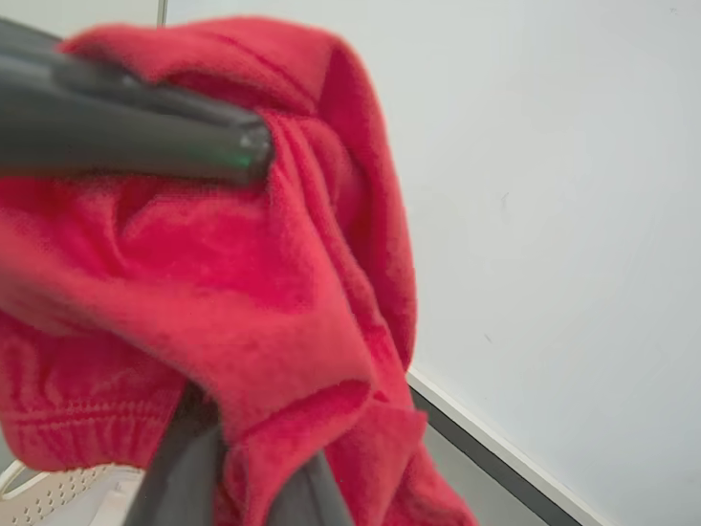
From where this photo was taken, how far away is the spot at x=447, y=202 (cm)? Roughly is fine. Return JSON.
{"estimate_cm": 60}
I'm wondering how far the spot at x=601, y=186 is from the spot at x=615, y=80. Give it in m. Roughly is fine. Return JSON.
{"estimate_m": 0.10}
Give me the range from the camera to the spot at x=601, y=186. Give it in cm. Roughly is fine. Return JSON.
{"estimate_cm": 52}
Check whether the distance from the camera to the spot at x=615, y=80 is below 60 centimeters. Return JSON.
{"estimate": true}
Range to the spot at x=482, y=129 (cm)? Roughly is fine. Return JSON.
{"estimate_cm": 56}
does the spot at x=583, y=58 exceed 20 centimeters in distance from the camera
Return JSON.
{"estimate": true}
